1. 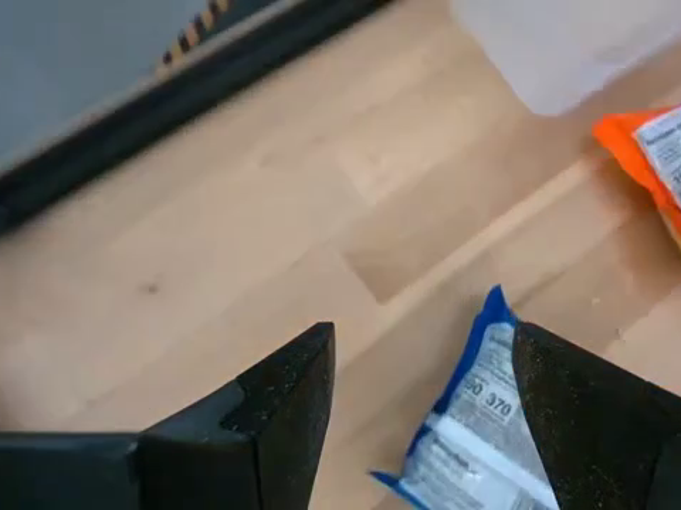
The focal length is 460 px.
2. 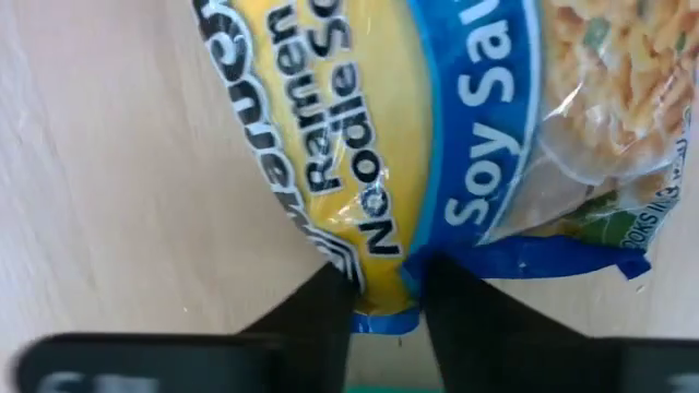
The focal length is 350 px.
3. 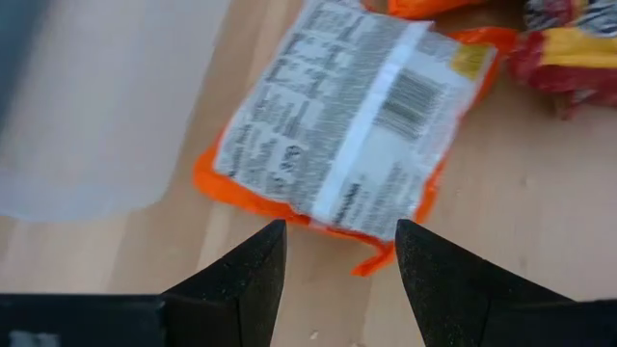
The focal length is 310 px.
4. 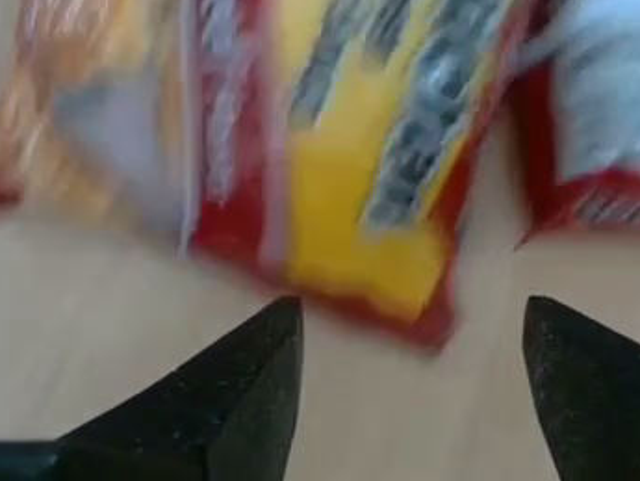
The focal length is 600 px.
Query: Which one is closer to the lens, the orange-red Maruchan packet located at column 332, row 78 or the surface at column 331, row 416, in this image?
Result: orange-red Maruchan packet located at column 332, row 78
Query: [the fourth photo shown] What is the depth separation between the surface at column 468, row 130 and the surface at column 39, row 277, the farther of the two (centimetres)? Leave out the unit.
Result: 2.6
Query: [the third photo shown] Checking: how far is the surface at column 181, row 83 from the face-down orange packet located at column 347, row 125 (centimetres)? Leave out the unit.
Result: 11.6
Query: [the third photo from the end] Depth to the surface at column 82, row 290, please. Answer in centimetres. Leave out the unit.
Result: 12.7
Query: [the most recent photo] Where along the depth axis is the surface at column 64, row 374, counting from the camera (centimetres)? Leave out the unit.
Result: 14.7
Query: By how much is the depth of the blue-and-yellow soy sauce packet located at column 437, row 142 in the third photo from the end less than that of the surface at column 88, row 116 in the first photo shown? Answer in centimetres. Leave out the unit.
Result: 18.8
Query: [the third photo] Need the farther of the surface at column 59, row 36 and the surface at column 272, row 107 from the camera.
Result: surface at column 59, row 36
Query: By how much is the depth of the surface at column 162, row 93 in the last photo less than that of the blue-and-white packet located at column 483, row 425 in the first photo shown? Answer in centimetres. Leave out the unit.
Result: 9.9
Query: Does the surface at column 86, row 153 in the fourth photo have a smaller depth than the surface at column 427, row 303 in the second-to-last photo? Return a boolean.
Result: false
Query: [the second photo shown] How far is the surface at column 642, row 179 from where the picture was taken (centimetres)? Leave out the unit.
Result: 7.9
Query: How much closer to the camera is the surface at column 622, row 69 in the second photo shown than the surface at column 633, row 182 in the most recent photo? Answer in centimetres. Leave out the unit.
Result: 6.0
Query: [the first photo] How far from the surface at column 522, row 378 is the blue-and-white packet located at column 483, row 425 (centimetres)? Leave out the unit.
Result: 14.3
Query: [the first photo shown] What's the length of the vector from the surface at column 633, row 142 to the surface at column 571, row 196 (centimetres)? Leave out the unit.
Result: 4.4
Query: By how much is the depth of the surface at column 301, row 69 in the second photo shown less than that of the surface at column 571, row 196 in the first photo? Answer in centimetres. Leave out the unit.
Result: 19.9
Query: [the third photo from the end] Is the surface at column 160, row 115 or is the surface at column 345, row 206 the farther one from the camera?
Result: surface at column 160, row 115
